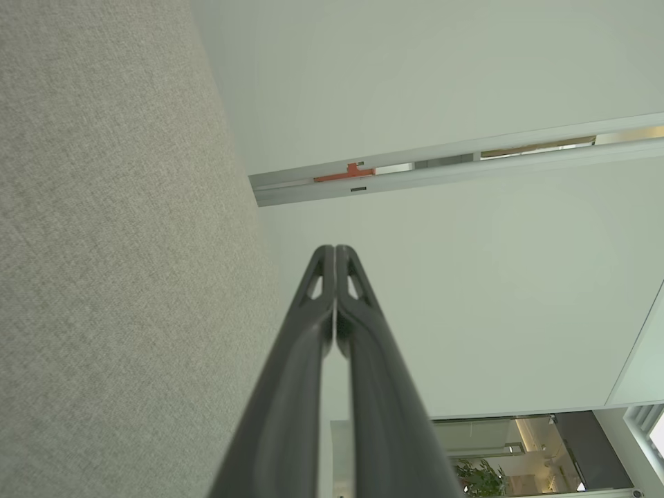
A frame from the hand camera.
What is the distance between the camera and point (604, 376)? about 1101 millimetres
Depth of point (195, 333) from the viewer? about 259 millimetres
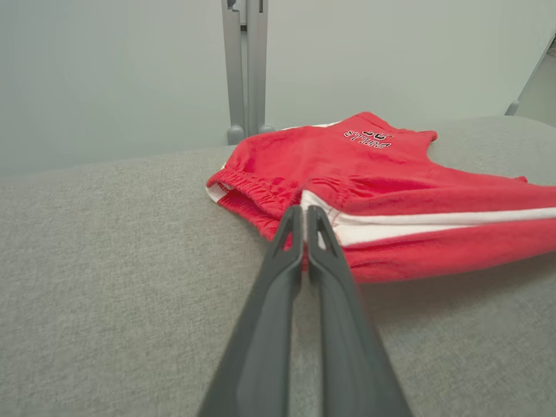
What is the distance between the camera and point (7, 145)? about 529 millimetres
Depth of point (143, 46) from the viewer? about 498 millimetres
